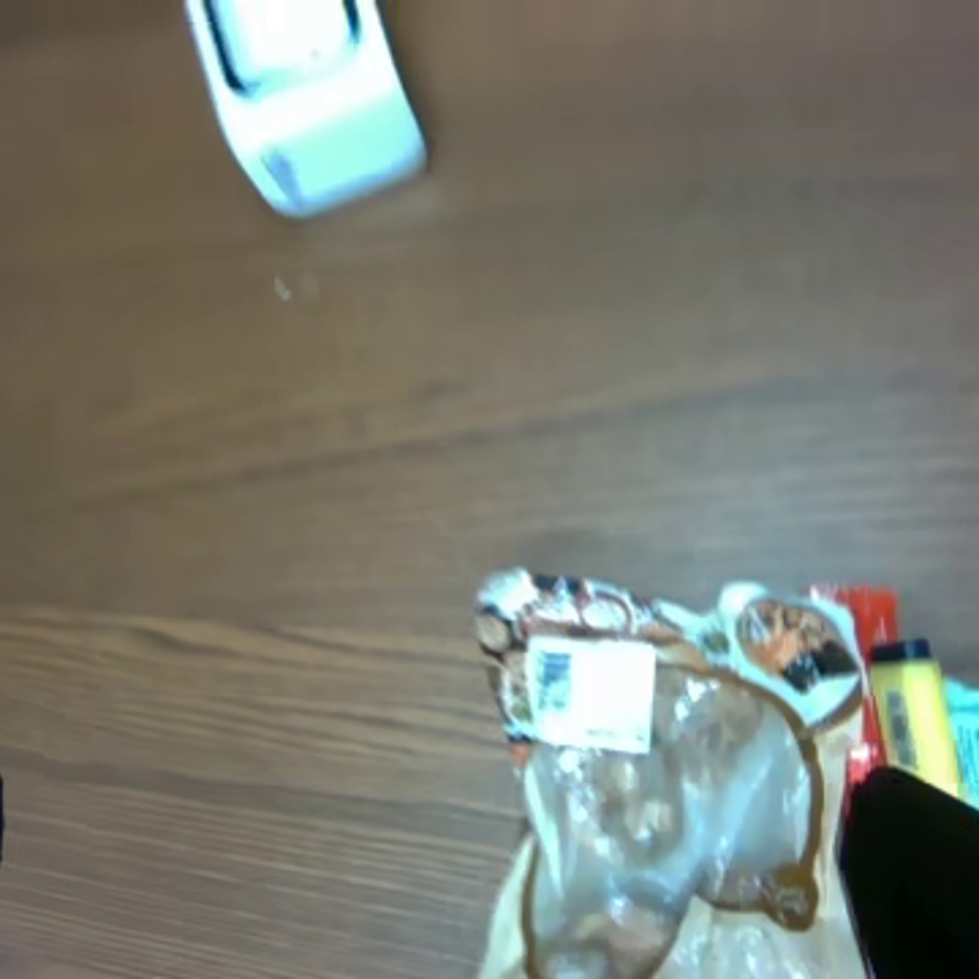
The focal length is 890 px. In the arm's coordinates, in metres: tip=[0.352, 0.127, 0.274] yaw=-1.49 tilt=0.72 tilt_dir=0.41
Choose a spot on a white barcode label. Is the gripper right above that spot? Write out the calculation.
White barcode label: at (596, 692)
Going straight down, the gripper lands at: (613, 735)
Offset right in the image ≈ -0.006 m
Offset up in the image ≈ 0.017 m
Image right, in the arm's axes = (cos(yaw), sin(yaw)) = (cos(-1.49), sin(-1.49)) = (0.081, -0.997)
Image up, in the arm's axes = (-sin(yaw), cos(yaw)) = (0.997, 0.081)
Move = offset right * image right + offset up * image up = -0.006 * (0.081, -0.997) + 0.017 * (0.997, 0.081) = (0.016, 0.007) m
Target = tip + move = (0.352, 0.127) + (0.016, 0.007) = (0.368, 0.134) m
Length of the move = sqrt(0.016^2 + 0.007^2) = 0.017 m
Lined up (within 0.02 m)? 0.017 < 0.02, so yes
